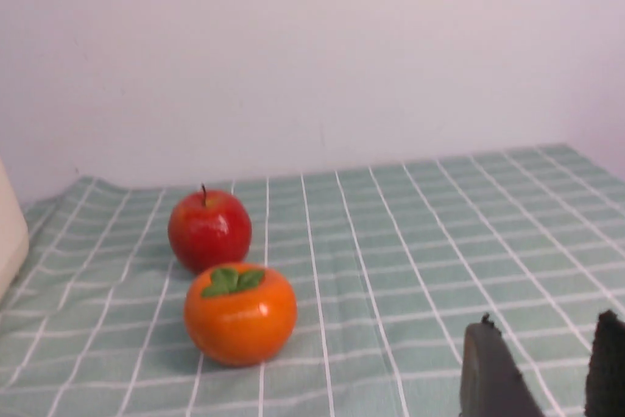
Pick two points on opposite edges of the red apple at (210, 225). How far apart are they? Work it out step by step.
Actual size: about 7.7 cm
Edges: (169, 237), (248, 215)
Size in the image = sqrt((248 - 169)^2 + (237 - 215)^2) = 82 px
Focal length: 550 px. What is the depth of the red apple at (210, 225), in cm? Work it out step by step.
Distance from the camera = focal length * actual size / size in the image = 550 * 7.7 / 82 = 51.6 cm
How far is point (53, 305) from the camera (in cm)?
52.1
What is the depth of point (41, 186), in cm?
78.2
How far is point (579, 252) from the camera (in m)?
0.513
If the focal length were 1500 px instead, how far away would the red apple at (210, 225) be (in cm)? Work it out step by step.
Distance from the camera = focal length * actual size / size in the image = 1500 * 7.7 / 82 = 140.9 cm
